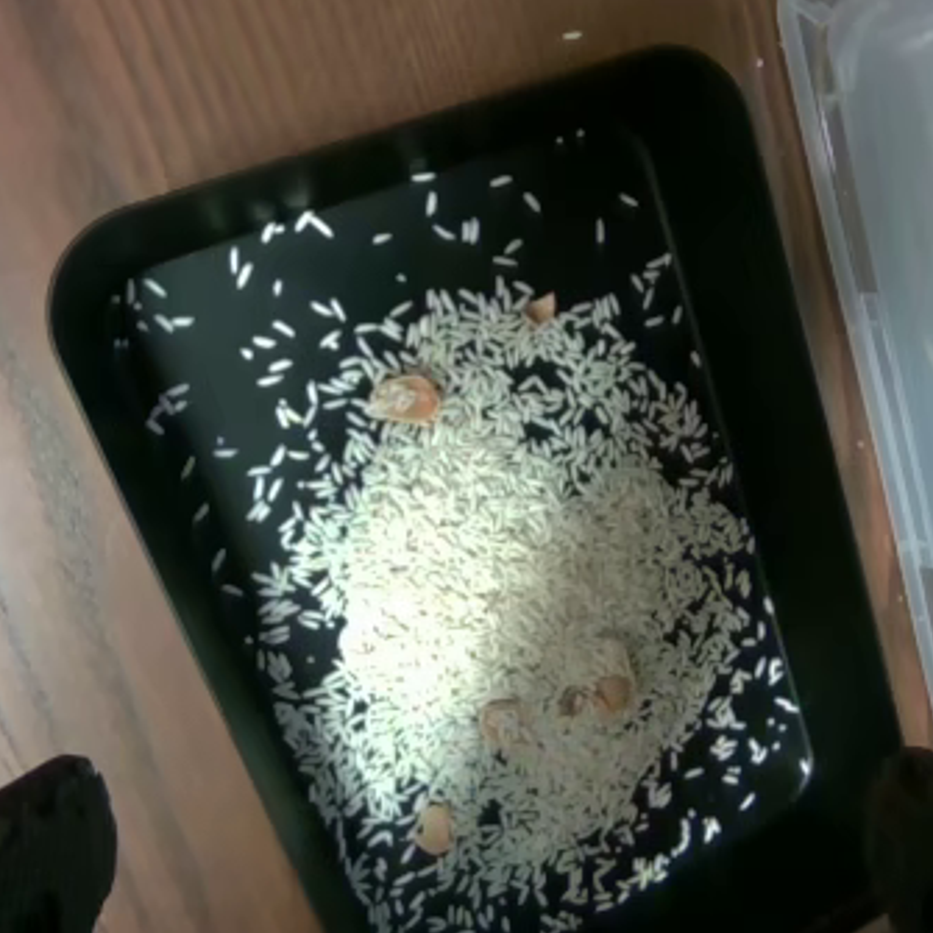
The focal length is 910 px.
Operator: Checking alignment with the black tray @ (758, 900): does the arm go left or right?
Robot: I'd say right.
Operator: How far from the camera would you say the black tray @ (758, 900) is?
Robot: Maybe 323 mm.
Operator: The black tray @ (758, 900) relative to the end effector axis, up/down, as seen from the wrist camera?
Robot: 205 mm down in the wrist view.
